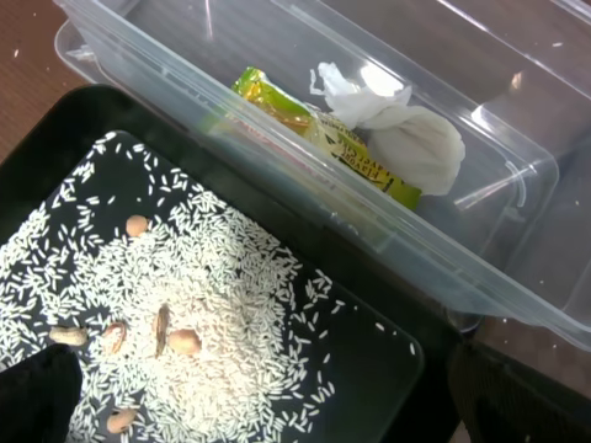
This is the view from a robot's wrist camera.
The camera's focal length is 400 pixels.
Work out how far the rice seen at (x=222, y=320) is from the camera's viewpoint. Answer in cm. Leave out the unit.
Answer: 23.6
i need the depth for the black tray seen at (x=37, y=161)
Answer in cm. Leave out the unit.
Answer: 22.1
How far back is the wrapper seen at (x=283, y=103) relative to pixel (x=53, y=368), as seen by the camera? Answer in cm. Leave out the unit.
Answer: 17.4
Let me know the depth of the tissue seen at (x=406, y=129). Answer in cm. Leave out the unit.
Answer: 23.8
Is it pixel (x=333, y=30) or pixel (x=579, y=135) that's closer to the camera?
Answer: pixel (x=579, y=135)
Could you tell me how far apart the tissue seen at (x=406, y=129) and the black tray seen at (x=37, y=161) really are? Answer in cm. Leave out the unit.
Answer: 21.6
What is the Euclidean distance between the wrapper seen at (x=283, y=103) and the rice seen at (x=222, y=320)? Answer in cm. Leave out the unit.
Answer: 13.8
